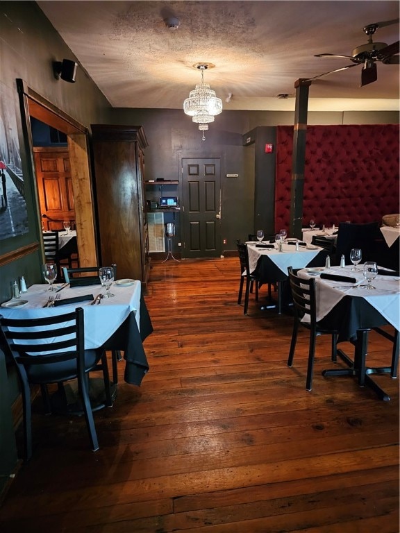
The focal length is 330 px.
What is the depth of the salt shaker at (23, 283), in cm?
238.5
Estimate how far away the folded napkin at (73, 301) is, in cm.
214.7
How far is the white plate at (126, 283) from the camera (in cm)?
258.4
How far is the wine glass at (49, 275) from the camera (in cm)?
245.1
